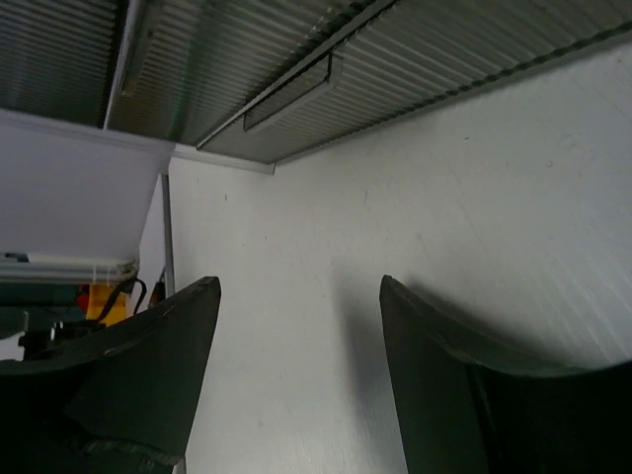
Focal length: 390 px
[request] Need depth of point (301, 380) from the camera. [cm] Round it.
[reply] 22 cm
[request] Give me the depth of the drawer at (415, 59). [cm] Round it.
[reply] 12 cm
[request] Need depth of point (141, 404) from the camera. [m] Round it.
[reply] 0.08 m
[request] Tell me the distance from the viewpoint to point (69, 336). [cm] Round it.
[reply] 46 cm
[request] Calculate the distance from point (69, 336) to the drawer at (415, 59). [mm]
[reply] 504 mm
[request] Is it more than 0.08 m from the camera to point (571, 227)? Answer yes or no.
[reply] yes
